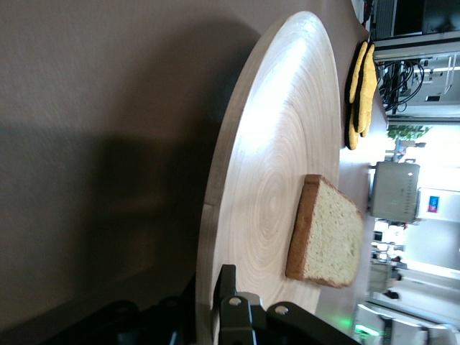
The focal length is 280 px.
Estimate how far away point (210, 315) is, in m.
0.12
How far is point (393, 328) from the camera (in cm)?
110.8
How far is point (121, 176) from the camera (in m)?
0.13
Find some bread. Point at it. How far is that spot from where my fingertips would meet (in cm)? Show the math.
Where the fingertips would meet: at (214, 280), depth ≈ 16.4 cm
Bread: at (326, 242), depth ≈ 30.9 cm
Ahead = object depth − fingertip depth = 30.9 − 16.4 = 14.5 cm
Right of the fingertips ≈ 11.5 cm
Down from the fingertips ≈ 1.2 cm
Distance = √(ahead² + right² + down²) = √(14.5² + 11.5² + 1.2²) = 18.5 cm
